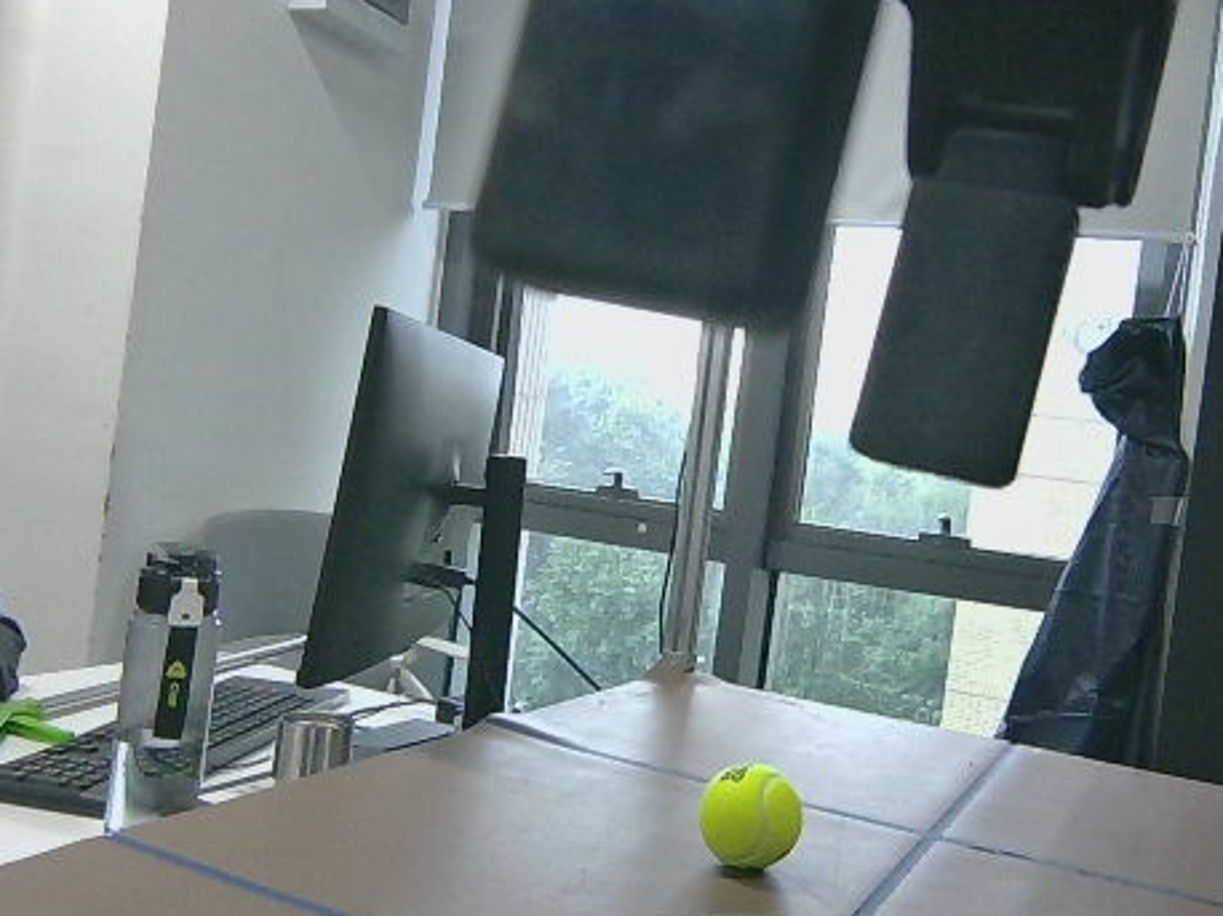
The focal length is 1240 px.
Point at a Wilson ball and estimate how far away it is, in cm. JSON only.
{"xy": [749, 807], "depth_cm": 77.5}
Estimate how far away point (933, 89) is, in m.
0.199
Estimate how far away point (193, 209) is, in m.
2.320
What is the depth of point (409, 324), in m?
1.072
